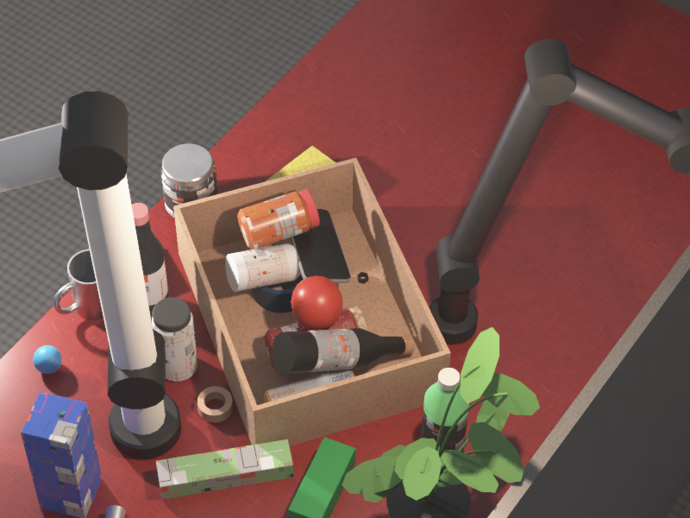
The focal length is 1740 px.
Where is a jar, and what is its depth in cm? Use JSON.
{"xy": [278, 218], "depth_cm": 264.3}
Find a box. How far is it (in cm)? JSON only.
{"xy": [62, 454], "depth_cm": 235.3}
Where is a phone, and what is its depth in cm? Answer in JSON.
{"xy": [322, 251], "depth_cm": 267.8}
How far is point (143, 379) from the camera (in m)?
2.397
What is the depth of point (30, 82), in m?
4.192
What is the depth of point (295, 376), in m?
2.634
